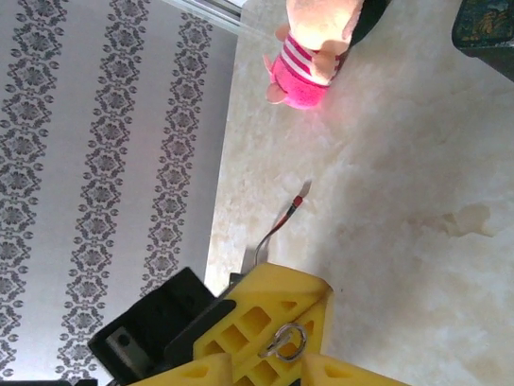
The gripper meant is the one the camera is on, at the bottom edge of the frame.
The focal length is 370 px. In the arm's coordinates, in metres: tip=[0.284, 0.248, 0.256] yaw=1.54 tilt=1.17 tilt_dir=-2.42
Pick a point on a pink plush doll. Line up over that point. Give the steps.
Pink plush doll: pixel (316, 38)
Where the gripper would land: right of the picture
Gap right in the picture ~ -0.166 m
Gap up in the picture ~ 0.325 m
Picture right, in the arm's axes = (cos(yaw), sin(yaw)) = (cos(1.54), sin(1.54)) = (0.031, 1.000)
Picture up, in the arm's axes = (-sin(yaw), cos(yaw)) = (-1.000, 0.031)
Move = gap right * picture right + gap up * picture up = -0.166 * (0.031, 1.000) + 0.325 * (-1.000, 0.031) = (-0.330, -0.156) m
New position = tip + move = (0.284, 0.248) + (-0.330, -0.156) = (-0.046, 0.092) m
Length of the move = sqrt((-0.330)**2 + (-0.156)**2) = 0.365 m
Already lined up (within 0.02 m)? 0.365 >= 0.02, so no
